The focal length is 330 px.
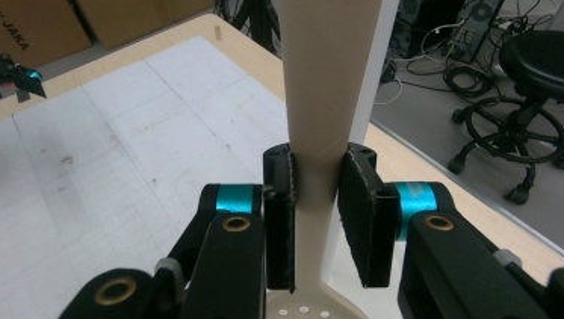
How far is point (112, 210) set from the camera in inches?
17.71

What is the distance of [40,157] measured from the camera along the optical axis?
519 mm

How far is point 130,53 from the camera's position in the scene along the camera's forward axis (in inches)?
27.68

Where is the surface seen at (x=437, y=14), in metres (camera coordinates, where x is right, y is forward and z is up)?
(0.724, 1.514, 0.675)

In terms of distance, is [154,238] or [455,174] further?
[455,174]

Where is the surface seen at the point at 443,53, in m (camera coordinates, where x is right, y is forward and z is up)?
(0.824, 1.661, 0.539)

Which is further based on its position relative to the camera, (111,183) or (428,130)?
(428,130)

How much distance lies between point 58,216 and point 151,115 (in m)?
0.211

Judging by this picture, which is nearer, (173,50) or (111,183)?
(111,183)

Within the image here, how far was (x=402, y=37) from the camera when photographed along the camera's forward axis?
162.5 centimetres

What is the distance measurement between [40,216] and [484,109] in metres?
1.435

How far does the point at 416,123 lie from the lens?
1.430 meters

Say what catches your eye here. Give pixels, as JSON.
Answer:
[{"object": "pale handle", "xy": [325, 97]}]

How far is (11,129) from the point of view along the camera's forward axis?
22.15 inches

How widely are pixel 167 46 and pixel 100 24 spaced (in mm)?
1353

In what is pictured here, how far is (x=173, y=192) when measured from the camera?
1.520 ft

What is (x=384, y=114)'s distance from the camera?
1476 mm

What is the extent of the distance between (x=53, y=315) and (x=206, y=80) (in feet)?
1.391
